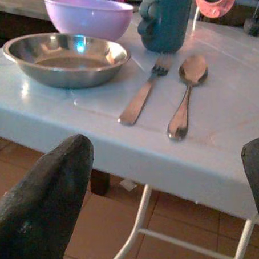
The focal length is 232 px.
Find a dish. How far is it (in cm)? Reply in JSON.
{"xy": [65, 57], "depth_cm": 30.4}
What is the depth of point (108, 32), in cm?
35.2
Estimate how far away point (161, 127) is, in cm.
20.2
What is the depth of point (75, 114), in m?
0.202
